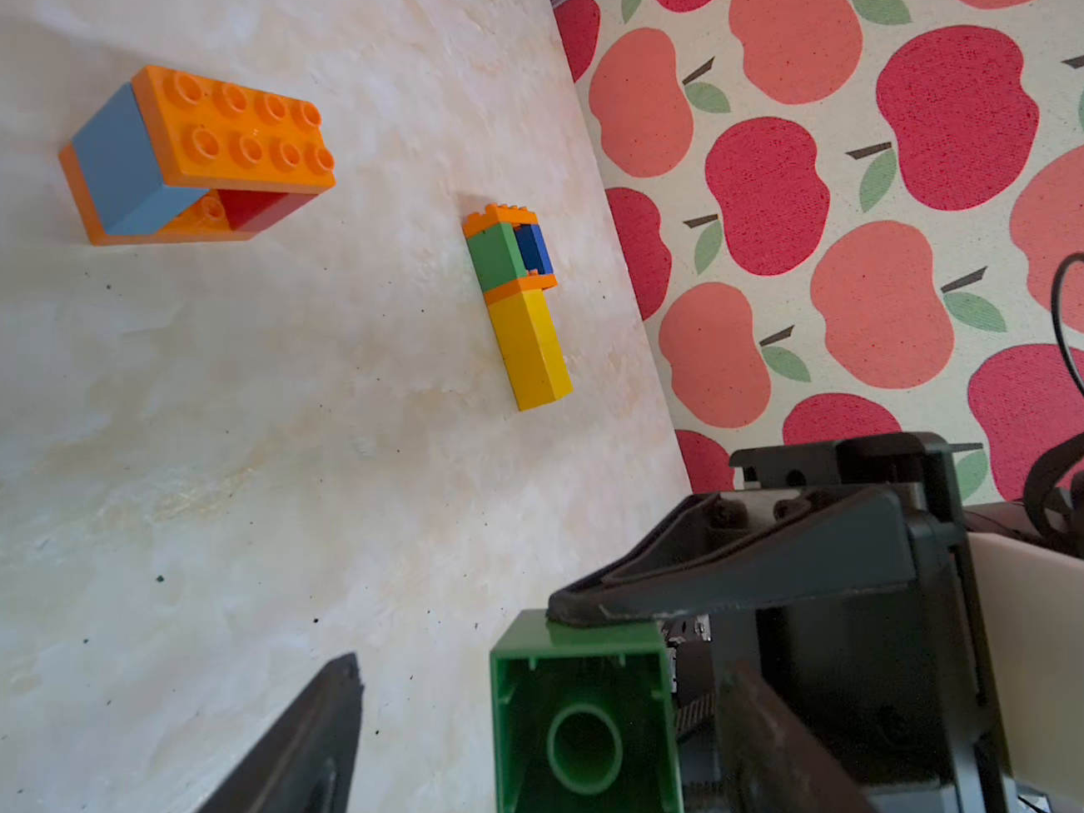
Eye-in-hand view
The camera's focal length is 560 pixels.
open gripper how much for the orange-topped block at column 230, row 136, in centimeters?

My estimate is 3.4cm.

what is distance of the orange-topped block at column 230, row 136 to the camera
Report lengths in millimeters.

Roughly 186mm from the viewpoint.

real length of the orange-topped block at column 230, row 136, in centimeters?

That's around 6.1cm.

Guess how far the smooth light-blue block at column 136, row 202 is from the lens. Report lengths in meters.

Somewhere near 0.181m.

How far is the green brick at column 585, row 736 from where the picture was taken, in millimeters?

I'd estimate 99mm.

